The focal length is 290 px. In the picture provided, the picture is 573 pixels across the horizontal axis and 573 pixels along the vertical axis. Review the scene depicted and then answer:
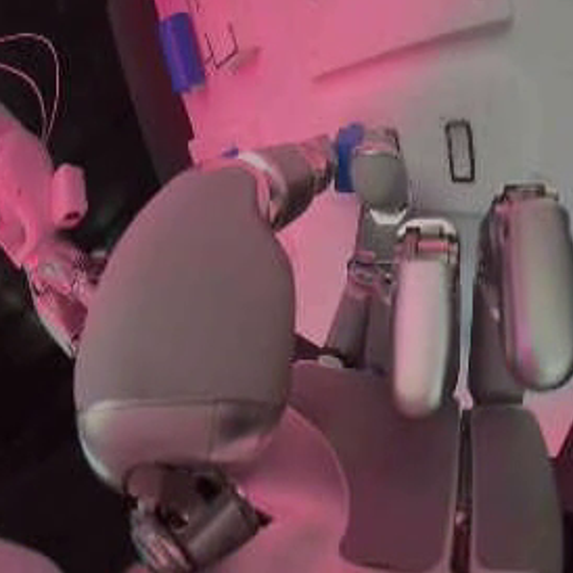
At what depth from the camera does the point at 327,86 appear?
0.140 metres

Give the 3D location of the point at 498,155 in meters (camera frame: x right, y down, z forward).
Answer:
(0.088, -0.039, 0.090)

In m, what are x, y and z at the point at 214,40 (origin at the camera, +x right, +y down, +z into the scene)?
(-0.057, -0.141, 0.170)

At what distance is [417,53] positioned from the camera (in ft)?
0.310

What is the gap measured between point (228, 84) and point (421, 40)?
0.572ft

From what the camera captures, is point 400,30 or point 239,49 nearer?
point 400,30

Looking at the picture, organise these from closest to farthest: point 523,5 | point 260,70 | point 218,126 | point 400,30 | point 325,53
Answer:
point 523,5, point 400,30, point 325,53, point 260,70, point 218,126

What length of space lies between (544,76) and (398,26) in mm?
63

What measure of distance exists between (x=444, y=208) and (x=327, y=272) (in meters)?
0.127

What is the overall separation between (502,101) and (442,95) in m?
0.026

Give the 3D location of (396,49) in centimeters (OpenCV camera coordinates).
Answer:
(4.8, -8.1, 9.7)

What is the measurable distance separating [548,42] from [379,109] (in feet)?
0.270

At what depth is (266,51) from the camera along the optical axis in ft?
0.522

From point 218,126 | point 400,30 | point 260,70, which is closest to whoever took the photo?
point 400,30

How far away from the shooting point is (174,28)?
197 millimetres

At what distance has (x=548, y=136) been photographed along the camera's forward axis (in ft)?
0.236

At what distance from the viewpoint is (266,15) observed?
0.143 metres

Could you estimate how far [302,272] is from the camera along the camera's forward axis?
0.893ft

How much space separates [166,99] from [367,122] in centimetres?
33.6

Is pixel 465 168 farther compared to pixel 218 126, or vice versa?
pixel 218 126

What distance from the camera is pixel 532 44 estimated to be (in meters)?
0.060

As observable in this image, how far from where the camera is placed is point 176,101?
12.52 inches
